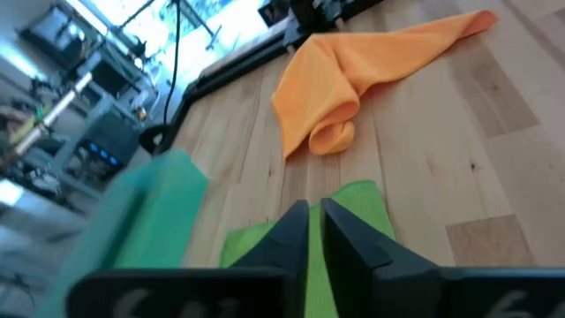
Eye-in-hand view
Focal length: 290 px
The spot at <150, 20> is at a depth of 162.1 in.
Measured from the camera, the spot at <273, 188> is 14.6 in away.
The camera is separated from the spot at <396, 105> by 13.5 in.
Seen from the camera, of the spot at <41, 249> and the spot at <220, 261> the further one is the spot at <41, 249>.
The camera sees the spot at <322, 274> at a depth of 10.2 in.
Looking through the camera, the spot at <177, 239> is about 15.2 in away.
